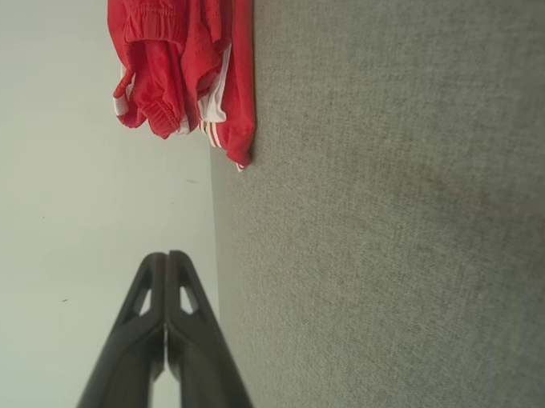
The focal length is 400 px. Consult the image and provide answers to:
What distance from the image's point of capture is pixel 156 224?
23.19 inches

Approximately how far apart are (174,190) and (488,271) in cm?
50.4

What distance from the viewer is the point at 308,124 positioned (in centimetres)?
18.2

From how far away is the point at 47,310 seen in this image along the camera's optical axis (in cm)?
57.8

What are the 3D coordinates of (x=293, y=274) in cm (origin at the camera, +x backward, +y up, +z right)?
(-21.5, -3.7, 1.0)

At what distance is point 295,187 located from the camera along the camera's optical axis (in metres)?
0.202

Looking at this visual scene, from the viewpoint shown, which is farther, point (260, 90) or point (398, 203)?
point (260, 90)

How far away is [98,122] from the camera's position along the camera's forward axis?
19.52 inches

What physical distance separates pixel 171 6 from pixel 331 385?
0.687 feet

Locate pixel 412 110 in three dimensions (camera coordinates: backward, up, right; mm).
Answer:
(-131, 27, 40)

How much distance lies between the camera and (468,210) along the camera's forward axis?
0.119m

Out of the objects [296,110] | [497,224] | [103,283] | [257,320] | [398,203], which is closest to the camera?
[497,224]

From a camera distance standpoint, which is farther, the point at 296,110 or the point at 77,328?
the point at 77,328

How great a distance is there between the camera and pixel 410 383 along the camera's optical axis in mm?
148

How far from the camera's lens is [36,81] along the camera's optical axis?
44.7 centimetres

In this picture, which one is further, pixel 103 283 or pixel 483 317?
pixel 103 283

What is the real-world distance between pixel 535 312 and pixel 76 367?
728 millimetres

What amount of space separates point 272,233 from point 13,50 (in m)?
0.415

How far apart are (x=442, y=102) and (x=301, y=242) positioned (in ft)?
0.324

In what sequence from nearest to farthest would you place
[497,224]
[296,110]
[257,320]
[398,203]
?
[497,224] < [398,203] < [296,110] < [257,320]

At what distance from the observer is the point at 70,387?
657mm

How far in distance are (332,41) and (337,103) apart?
2.3 cm

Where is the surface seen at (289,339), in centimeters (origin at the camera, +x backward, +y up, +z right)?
(-23.0, -7.7, 0.9)
